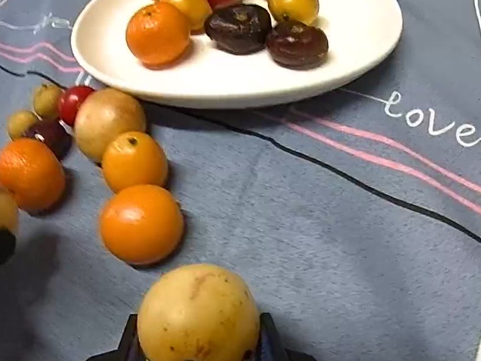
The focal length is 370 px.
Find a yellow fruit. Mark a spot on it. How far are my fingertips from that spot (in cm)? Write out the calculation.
Where the fingertips would meet: at (205, 332), depth ≈ 12.9 cm
Yellow fruit: at (199, 323), depth ≈ 9.7 cm
Ahead = object depth - fingertip depth = 9.7 - 12.9 = -3.2 cm
Right of the fingertips ≈ -0.2 cm
Down from the fingertips ≈ -1.2 cm
Distance = √(ahead² + right² + down²) = √((-3.2)² + (-0.2)² + (-1.2)²) = 3.4 cm
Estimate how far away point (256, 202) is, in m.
0.184
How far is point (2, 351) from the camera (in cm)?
16.9
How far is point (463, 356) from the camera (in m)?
0.128
